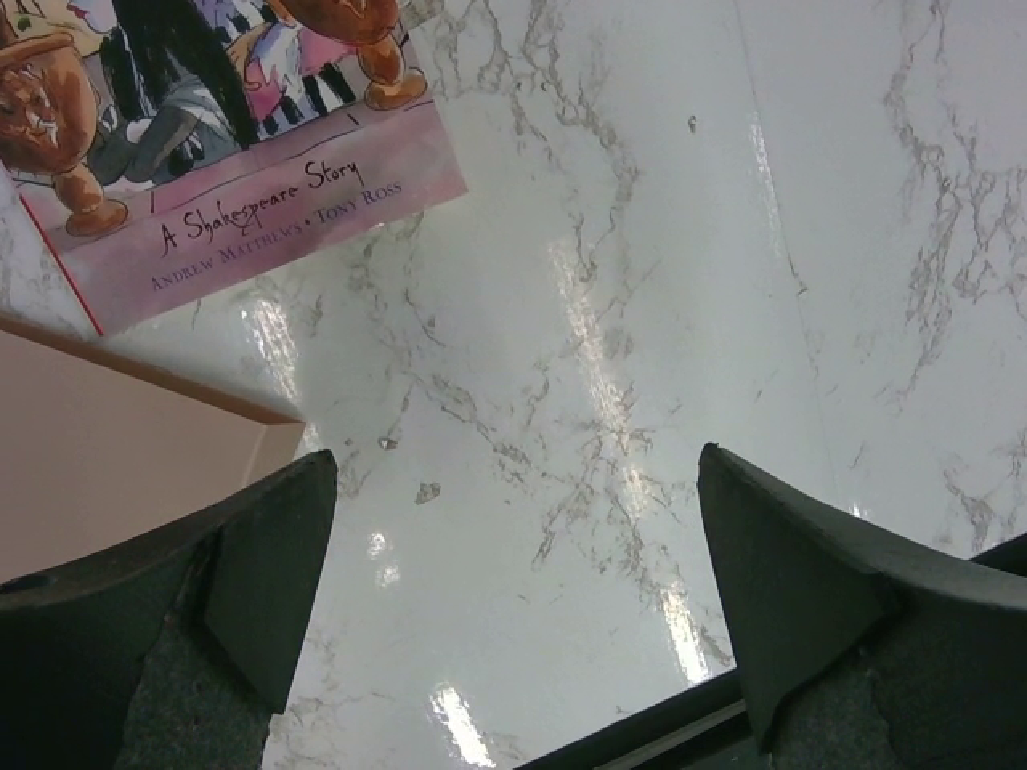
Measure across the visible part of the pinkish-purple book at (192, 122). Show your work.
Real size ≈ 12.6 cm
Endpoints: (17, 187), (407, 43)
Size in the image = √((407 - 17)² + (187 - 43)²) = 416 px
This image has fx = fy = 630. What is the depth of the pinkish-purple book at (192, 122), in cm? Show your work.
Depth = focal length · real size / size in the image = 630 · 12.6 / 416 = 19.1 cm
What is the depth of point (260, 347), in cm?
21.8
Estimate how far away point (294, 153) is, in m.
0.192
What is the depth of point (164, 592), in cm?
7.8
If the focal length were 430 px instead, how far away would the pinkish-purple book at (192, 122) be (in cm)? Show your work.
Depth = focal length · real size / size in the image = 430 · 12.6 / 416 = 13.0 cm
